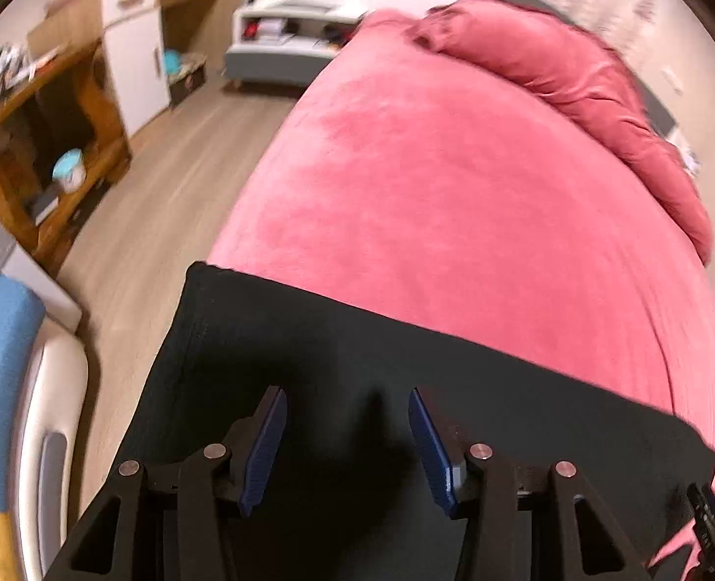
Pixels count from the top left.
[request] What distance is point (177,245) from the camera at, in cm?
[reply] 70 cm
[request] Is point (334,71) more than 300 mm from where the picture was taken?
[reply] yes
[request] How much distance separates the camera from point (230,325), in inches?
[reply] 6 in
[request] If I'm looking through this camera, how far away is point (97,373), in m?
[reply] 0.50 m
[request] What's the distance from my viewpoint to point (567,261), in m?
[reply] 0.25 m
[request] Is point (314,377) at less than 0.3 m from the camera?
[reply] yes
